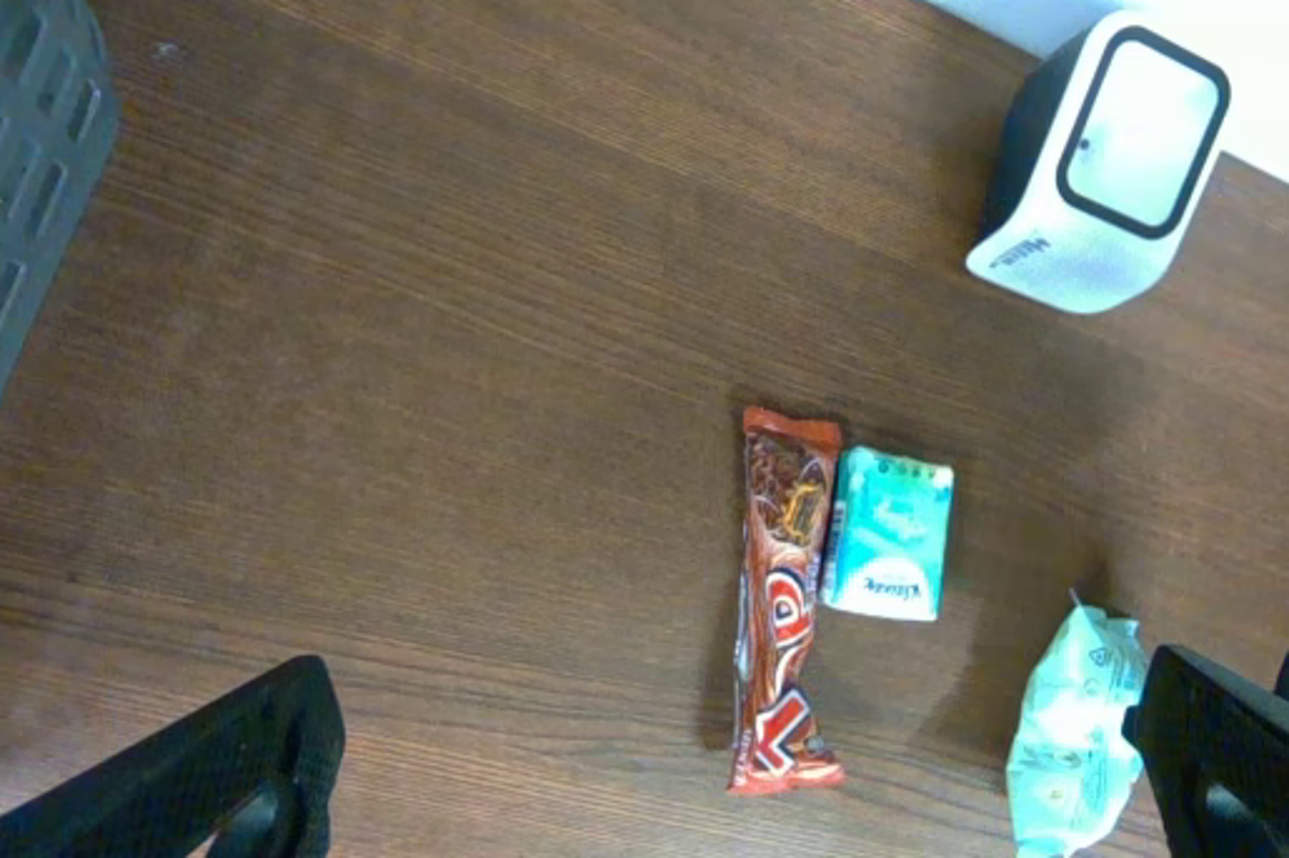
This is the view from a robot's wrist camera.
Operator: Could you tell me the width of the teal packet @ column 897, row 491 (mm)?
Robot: 56
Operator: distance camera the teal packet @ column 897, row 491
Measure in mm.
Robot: 382
